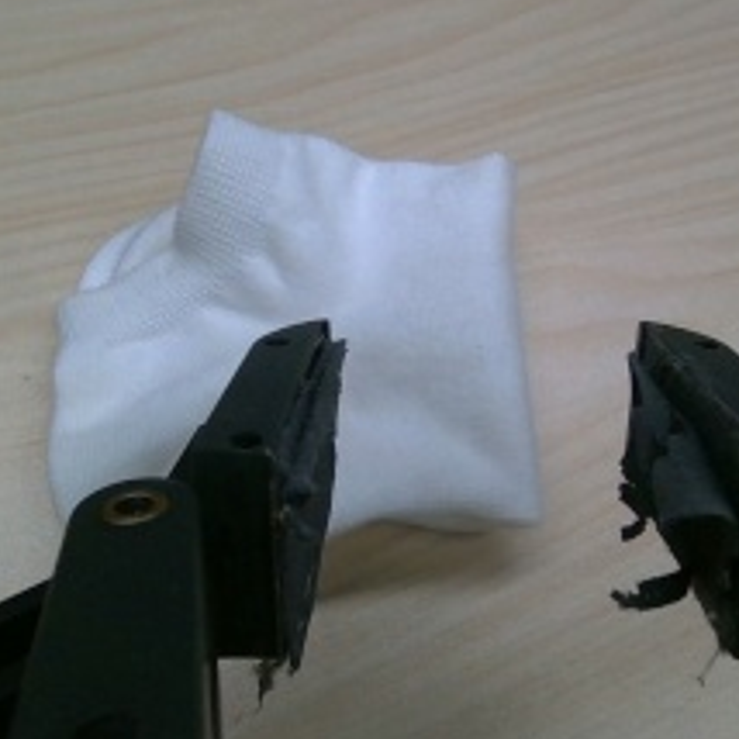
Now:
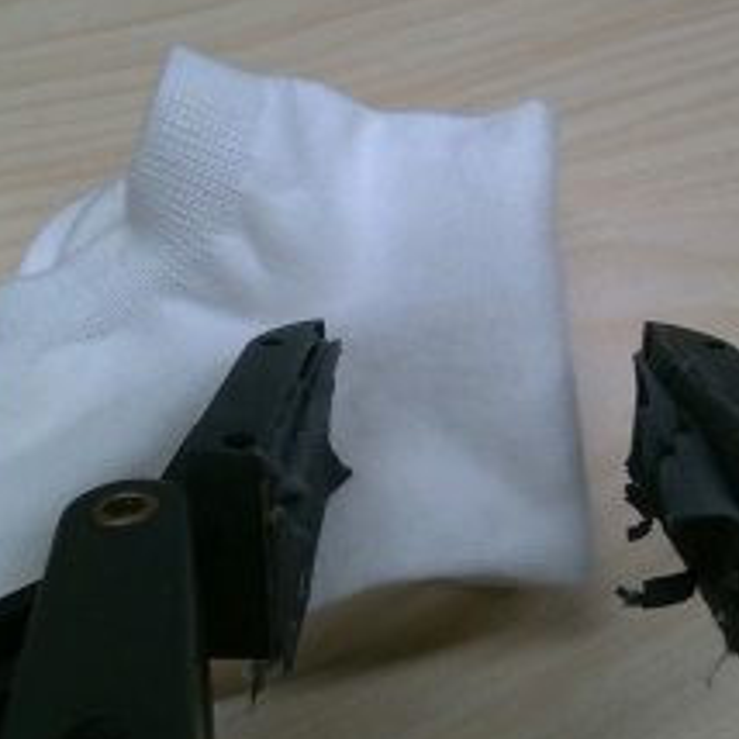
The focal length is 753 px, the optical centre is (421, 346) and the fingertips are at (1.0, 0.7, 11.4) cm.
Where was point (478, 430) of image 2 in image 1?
[450, 405]
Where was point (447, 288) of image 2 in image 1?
[426, 297]
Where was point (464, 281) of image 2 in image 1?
[440, 292]
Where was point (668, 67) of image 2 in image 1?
[610, 123]
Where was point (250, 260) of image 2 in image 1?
[273, 276]
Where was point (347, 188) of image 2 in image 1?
[347, 220]
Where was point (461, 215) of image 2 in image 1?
[438, 242]
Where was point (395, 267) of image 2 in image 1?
[386, 281]
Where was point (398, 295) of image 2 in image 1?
[389, 302]
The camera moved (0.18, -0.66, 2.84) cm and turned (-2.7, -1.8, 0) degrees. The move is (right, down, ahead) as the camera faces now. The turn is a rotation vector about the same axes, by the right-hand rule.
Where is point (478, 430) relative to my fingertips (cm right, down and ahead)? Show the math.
Same point in image 1: (450, 405)
Lens distortion: small
Corrected for the turn = (450, 405) rotated by (2.7, 1.8, 0) degrees = (474, 369)
Parallax in y = 369 - 430 = -61 px
Pixels from centre = 369 - 346 = 23 px
Depth = (focal length * move down - pixels from centre * move ahead) / parallax = (753 * (-0.66) - 23 * 2.84) / (-61) = (-496.98 - 65.32) / (-61) = -562.3 / (-61) = 9.2 cm
Right of the camera = (x - centre x) * depth / focal length = (478 - 421) * 9.2 / 753 = 0.7 cm
Down from the camera = (y - centre y) * depth / focal length = (430 - 346) * 9.2 / 753 = 1.0 cm
From the fingertips = (right, down, depth) - fingertips = (0.7, 1.0, 9.2) - (1.0, 0.7, 11.4) = (-0.3, 0.3, -2.2) cm
Between the fingers? yes
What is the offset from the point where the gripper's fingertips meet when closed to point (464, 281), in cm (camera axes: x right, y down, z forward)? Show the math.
Same point in image 1: (440, 292)
Lens distortion: small
Corrected for the turn = (440, 292) rotated by (2.7, 1.8, 0) degrees = (464, 256)
Parallax in y = 256 - 281 = -25 px
Pixels from centre = 256 - 346 = -90 px
Depth = (focal length * move down - pixels from centre * move ahead) / parallax = (753 * (-0.66) - (-90) * 2.84) / (-25) = (-496.98 - (-255.6)) / (-25) = -241.38 / (-25) = 9.7 cm
Right of the camera = (x - centre x) * depth / focal length = (464 - 421) * 9.7 / 753 = 0.6 cm
Down from the camera = (y - centre y) * depth / focal length = (281 - 346) * 9.7 / 753 = -0.8 cm
From the fingertips = (right, down, depth) - fingertips = (0.6, -0.8, 9.7) - (1.0, 0.7, 11.4) = (-0.4, -1.5, -1.7) cm
Between the fingers? no
